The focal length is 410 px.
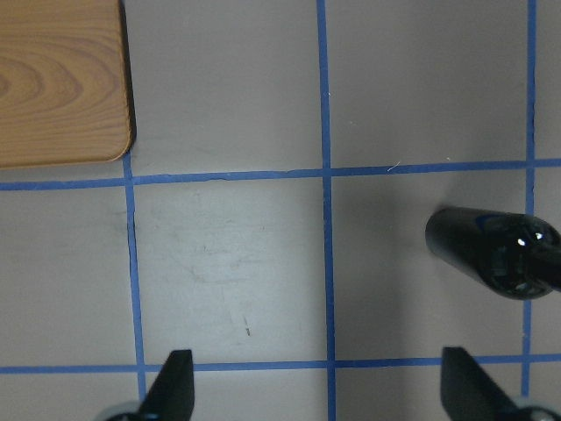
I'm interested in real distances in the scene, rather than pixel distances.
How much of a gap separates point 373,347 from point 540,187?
0.914ft

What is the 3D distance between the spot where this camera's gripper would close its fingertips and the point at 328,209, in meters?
0.338

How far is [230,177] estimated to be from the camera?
0.490m

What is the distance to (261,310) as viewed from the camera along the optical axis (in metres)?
0.504

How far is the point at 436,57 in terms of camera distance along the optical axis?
0.472 meters

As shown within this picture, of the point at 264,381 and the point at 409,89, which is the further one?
the point at 264,381

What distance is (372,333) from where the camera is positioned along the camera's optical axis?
1.650 feet

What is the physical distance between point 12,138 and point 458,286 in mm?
572

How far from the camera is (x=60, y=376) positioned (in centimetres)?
51.8

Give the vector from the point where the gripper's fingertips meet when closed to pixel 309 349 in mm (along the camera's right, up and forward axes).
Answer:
(20, -116, 346)

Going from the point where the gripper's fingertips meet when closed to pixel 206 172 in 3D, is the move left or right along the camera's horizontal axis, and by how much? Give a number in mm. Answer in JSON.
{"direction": "left", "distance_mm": 106}

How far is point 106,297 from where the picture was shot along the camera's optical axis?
508 mm

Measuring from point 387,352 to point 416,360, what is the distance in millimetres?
39

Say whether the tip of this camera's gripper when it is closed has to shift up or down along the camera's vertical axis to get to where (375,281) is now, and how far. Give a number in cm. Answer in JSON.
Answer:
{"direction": "down", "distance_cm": 2.9}

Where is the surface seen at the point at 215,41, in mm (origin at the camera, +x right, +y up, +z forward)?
(-81, 198, 477)

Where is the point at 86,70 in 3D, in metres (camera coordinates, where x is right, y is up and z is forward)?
(-0.235, 0.165, 0.481)

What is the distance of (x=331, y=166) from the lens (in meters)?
0.486

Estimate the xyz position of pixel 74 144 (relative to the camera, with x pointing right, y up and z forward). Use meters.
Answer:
(-0.253, 0.079, 0.489)

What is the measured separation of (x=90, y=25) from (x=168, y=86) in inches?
4.50

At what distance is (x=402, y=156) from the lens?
48.3cm

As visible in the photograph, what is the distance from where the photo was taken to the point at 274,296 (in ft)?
1.646

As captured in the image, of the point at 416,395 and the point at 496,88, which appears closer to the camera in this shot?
the point at 496,88

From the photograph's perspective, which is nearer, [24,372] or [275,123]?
[275,123]

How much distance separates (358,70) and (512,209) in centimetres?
24.8

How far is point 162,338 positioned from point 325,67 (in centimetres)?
38.7
